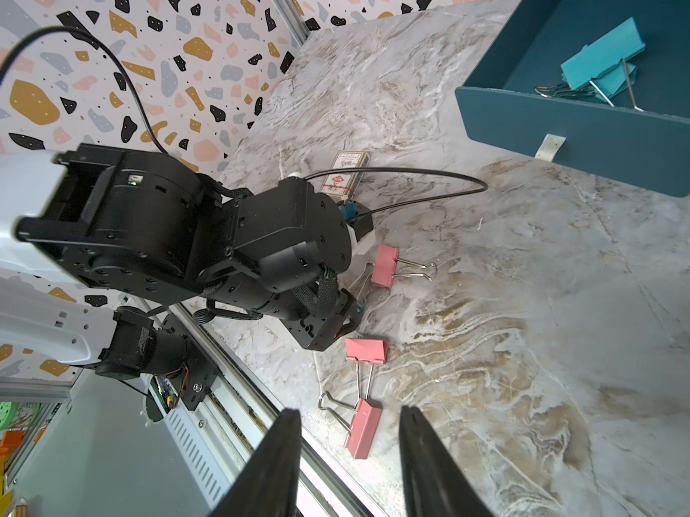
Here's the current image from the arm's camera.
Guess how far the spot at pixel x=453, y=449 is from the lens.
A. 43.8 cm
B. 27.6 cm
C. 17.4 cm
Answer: B
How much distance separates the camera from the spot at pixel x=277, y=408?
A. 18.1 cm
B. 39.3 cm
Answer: B
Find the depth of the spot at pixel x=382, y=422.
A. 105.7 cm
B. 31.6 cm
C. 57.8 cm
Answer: B
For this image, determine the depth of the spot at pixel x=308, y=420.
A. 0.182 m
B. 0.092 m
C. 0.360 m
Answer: C
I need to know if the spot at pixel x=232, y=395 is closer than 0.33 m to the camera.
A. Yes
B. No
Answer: B
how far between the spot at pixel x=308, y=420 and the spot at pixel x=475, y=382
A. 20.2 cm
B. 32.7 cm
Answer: A
